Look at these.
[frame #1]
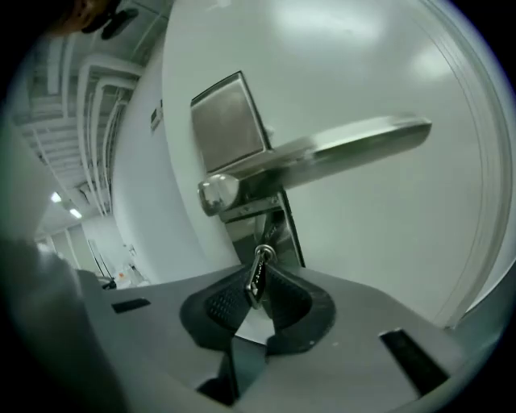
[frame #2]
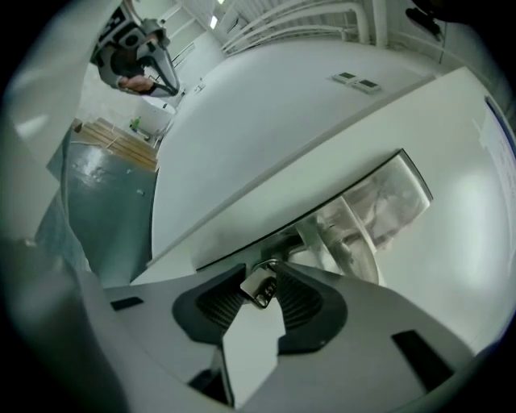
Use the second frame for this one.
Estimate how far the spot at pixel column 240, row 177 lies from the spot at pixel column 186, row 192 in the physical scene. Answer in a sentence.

That's roughly 36.0 cm.

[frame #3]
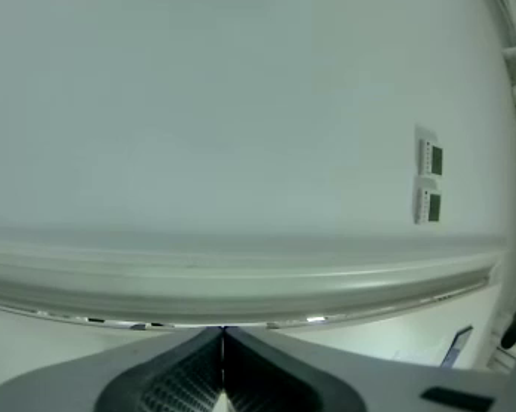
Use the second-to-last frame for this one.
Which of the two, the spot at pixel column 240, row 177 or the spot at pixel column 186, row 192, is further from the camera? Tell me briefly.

the spot at pixel column 186, row 192

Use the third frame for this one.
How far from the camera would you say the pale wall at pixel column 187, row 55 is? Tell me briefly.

Estimated at 33.9 cm.

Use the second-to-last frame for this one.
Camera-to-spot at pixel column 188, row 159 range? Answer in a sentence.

The camera is 70.3 cm from the spot at pixel column 188, row 159.

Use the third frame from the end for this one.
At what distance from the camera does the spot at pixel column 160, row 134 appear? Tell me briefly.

40.0 cm from the camera.

